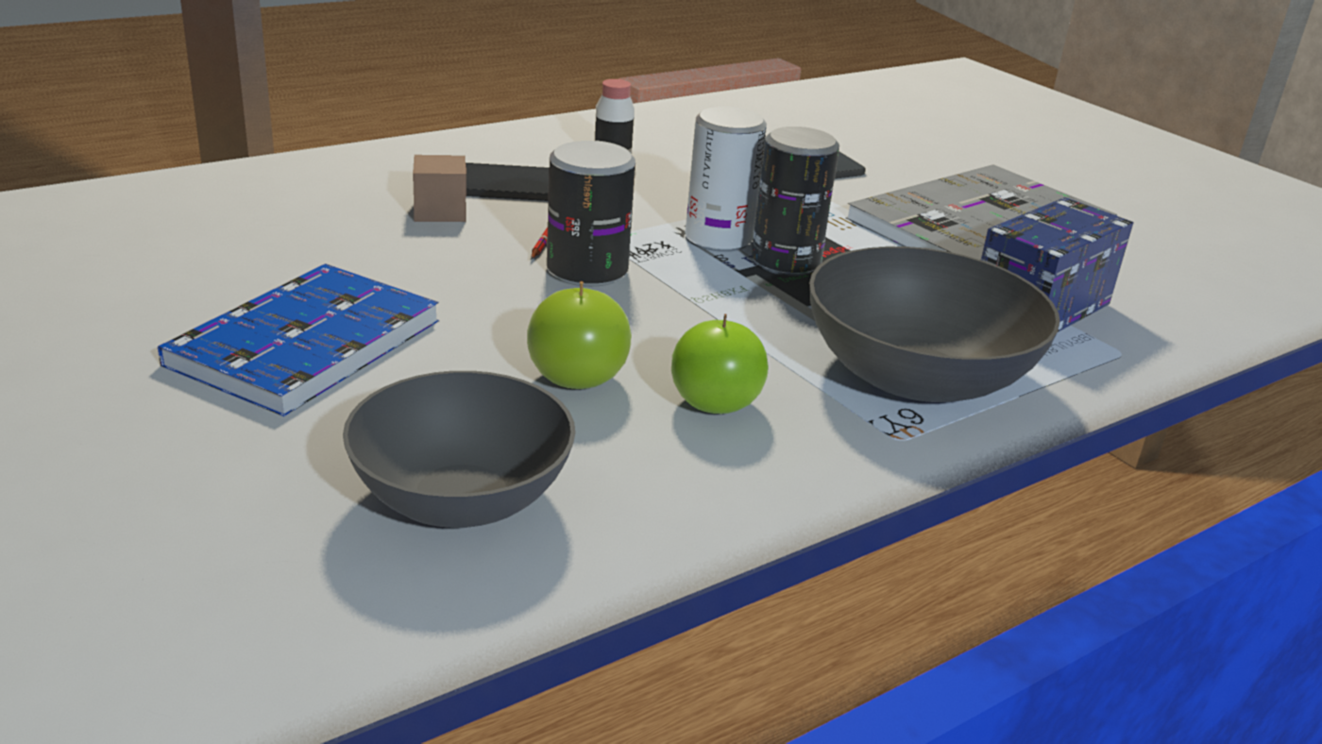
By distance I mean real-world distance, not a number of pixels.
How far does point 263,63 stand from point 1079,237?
6.483ft

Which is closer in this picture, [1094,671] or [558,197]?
[1094,671]

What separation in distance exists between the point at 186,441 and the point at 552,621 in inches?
11.88

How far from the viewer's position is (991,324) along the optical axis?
0.979 metres

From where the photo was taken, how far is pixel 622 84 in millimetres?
1274

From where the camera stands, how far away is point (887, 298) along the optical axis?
1005mm

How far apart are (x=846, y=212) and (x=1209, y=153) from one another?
56.9cm

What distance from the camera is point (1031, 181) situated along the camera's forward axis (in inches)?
51.44

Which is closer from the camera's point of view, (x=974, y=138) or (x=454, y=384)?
(x=454, y=384)

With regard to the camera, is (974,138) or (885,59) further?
(885,59)

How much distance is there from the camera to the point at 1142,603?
1.289 ft

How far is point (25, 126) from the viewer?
3.684m

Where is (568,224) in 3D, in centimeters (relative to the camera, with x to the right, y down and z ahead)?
(-7.8, -12.6, 101.6)

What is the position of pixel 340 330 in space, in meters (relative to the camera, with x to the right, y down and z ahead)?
(-0.245, -0.031, 0.911)

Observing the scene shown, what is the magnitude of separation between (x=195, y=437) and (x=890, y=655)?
1.385 meters

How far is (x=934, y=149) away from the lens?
1.431m

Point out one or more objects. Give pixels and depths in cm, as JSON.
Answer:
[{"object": "box", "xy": [1063, 254], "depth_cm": 97.5}]

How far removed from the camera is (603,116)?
1276 millimetres
